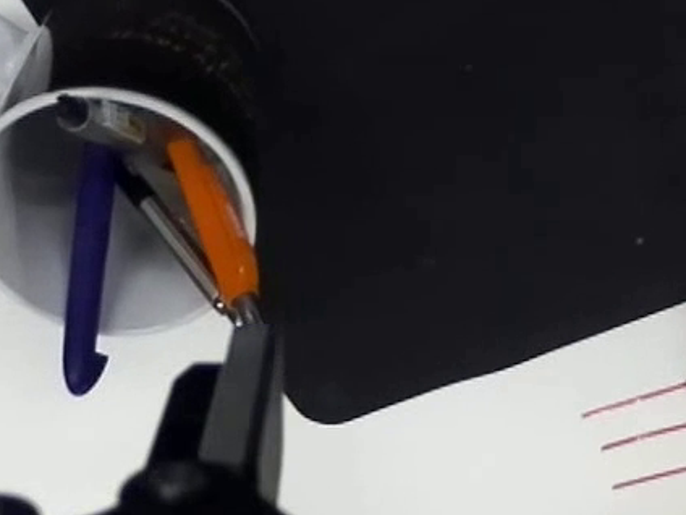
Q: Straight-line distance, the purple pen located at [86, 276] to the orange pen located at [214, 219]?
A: Approximately 4.6 centimetres.
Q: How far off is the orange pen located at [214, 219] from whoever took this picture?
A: Approximately 33.4 centimetres.
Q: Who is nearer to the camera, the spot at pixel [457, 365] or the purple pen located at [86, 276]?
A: The purple pen located at [86, 276].
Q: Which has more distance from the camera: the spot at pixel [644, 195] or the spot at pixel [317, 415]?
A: The spot at pixel [317, 415].
